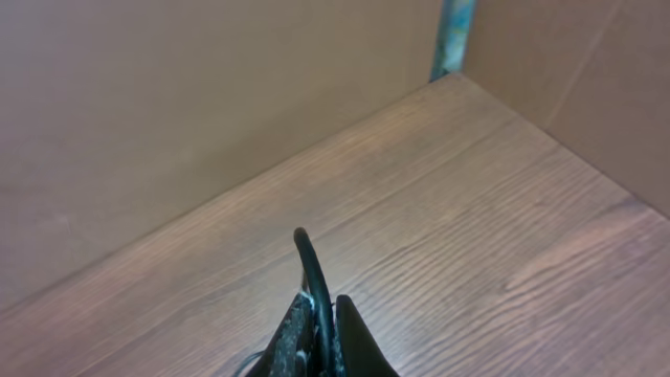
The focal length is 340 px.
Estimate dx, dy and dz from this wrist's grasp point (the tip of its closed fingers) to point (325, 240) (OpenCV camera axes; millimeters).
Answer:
(-10, 47, 432)

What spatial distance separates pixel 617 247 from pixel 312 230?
0.429 meters

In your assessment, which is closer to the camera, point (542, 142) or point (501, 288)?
point (501, 288)

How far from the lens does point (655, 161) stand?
0.455m

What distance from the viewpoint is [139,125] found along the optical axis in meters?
0.439

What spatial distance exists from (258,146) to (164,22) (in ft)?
0.776

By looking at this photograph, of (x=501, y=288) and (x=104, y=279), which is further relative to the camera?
(x=104, y=279)

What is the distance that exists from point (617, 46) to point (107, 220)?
2.461 feet

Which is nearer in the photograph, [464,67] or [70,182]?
[70,182]

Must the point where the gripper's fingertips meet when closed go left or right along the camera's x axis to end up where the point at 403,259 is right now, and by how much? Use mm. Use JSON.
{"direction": "right", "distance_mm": 104}

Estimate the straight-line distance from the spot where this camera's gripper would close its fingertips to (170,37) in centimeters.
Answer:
40.2

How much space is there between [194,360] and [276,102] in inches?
15.23

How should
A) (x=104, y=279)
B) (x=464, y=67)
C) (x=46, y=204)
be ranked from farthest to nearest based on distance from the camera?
(x=464, y=67) → (x=104, y=279) → (x=46, y=204)

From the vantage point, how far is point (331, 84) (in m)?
0.561

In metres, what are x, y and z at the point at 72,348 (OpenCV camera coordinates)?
(-0.374, 0.232, 0.485)

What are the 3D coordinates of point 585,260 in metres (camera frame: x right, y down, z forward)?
(0.345, 0.099, 0.457)

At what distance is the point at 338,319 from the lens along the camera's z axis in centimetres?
7.5

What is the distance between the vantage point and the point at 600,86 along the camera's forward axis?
1.549 feet

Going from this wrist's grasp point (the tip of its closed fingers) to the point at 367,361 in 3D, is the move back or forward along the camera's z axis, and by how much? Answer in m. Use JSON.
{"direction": "back", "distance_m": 0.036}

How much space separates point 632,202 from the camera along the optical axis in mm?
494

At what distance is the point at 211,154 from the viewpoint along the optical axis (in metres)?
0.534

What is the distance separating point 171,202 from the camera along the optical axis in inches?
21.89

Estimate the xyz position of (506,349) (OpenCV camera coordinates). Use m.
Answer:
(0.213, 0.198, 0.412)

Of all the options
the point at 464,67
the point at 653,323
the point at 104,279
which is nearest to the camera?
the point at 653,323

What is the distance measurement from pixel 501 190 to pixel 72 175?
614 millimetres

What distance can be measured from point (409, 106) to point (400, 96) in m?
0.030

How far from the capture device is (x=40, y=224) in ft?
1.514
